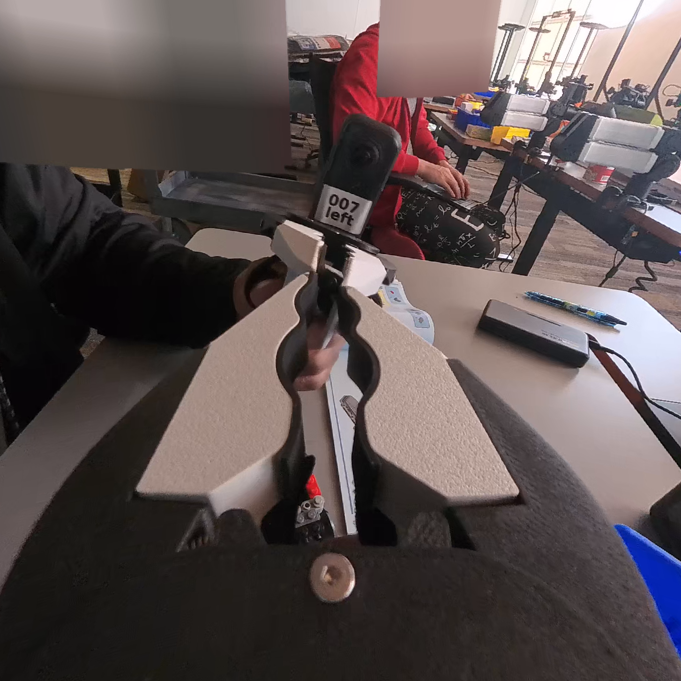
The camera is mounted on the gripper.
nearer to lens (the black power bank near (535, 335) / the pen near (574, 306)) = The black power bank
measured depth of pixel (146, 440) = 7.3 cm
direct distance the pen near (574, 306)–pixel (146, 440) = 63.5 cm
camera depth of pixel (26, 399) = 34.5 cm
